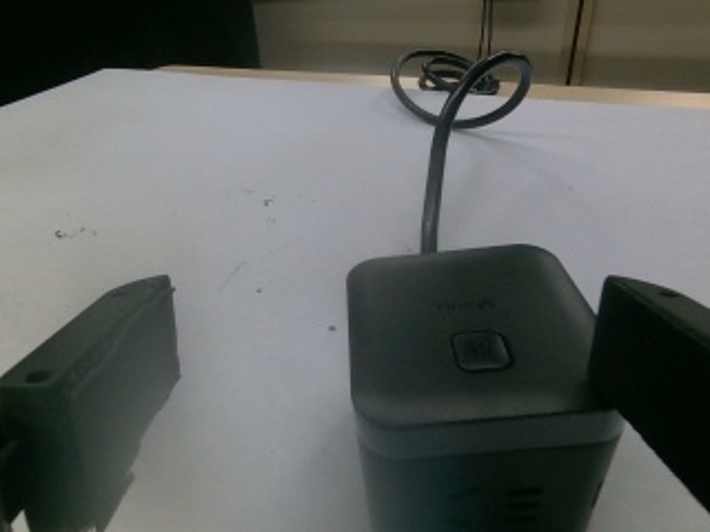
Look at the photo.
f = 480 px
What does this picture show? A dark, boxy device with a button on top and a cable behind it stands on a white surface between two black gripper fingers.
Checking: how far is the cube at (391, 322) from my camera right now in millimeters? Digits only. 120
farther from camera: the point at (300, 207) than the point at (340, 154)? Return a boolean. false
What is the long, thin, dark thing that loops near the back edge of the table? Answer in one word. Cable
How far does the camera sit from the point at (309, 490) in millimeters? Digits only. 147
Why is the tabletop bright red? It isn't red; it's white.
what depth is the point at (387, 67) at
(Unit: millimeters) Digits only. 1574
